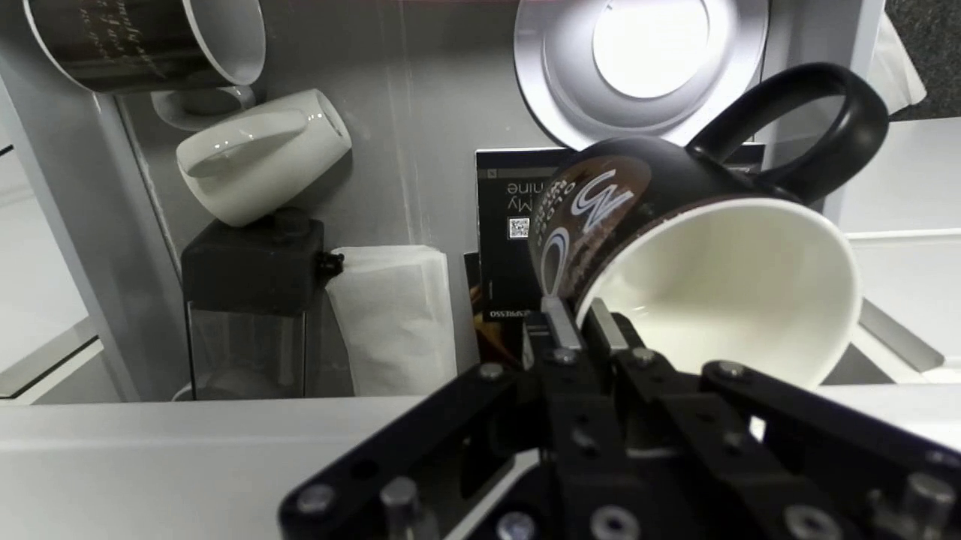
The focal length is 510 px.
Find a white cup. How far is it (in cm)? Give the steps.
Position in the image: (263, 160)
Opposite edges: (192, 192), (341, 120)
Size in pixels = sqrt((341 - 192)^2 + (192 - 120)^2) = 165 px
Physical size: about 11.2 cm
Depth = focal length * physical size / size in pixels = 510 * 11.2 / 165 = 34.6 cm
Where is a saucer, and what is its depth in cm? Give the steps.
Position in the image: (533, 52)
Opposite edges: (516, 75), (755, 75)
Size in pixels = 755 - 516 = 239 px
Physical size: about 16.2 cm
Depth = focal length * physical size / size in pixels = 510 * 16.2 / 239 = 34.6 cm
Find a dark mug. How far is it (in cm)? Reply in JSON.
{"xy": [143, 37], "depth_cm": 29.6}
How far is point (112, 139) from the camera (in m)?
0.405
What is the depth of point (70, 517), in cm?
30.3
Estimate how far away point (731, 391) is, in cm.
11.3
